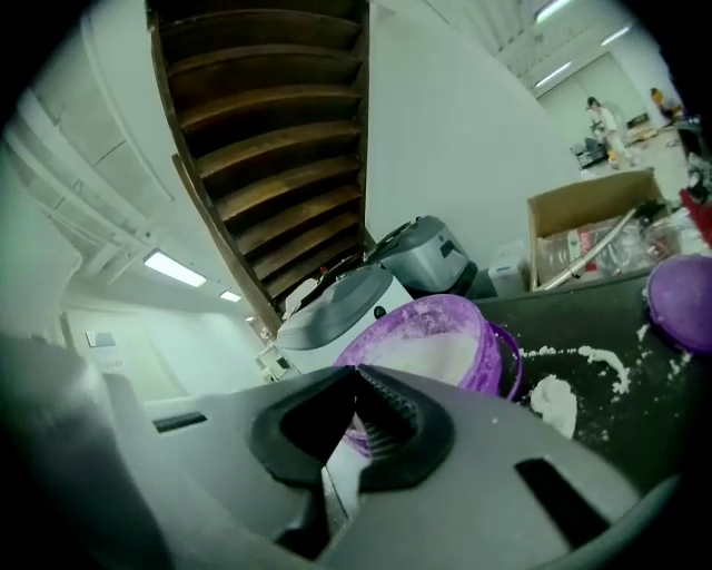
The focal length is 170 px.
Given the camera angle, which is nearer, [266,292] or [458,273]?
[458,273]

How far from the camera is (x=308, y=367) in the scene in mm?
493

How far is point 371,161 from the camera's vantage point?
4.114 ft

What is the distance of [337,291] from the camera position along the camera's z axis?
517 mm

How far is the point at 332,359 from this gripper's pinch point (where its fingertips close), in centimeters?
38.9

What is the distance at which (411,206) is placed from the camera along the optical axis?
130.6cm

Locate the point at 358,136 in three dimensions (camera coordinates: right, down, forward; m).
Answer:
(0.030, -1.160, 1.094)

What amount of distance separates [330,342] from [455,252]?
92.7 cm

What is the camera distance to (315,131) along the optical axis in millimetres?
882

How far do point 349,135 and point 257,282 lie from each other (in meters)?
1.35

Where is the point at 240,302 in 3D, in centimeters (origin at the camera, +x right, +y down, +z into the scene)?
(-285.1, 51.6, 370.6)

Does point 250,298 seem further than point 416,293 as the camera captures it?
Yes

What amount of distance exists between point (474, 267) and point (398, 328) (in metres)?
1.10

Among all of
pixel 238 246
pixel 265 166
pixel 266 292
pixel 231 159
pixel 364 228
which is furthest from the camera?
pixel 364 228

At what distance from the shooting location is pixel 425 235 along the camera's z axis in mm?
896

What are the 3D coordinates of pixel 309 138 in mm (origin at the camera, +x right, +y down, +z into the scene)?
(-289, -915, 862)

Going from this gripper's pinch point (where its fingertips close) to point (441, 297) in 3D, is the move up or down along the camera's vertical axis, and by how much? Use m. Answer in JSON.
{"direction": "up", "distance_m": 0.035}

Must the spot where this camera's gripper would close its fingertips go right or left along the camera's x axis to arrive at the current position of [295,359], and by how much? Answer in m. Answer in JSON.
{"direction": "left", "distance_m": 0.197}

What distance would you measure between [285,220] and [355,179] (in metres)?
0.78

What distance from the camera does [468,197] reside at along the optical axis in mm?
958

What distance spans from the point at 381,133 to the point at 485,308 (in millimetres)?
1398

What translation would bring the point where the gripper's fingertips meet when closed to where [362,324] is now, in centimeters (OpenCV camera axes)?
(2.8, 7.6, 38.7)

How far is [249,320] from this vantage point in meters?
3.70

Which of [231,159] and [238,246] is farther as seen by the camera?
[238,246]

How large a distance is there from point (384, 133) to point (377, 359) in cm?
147.9

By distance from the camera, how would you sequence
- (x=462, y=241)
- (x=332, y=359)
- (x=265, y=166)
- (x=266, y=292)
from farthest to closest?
(x=266, y=292), (x=462, y=241), (x=265, y=166), (x=332, y=359)

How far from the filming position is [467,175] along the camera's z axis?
0.88 m
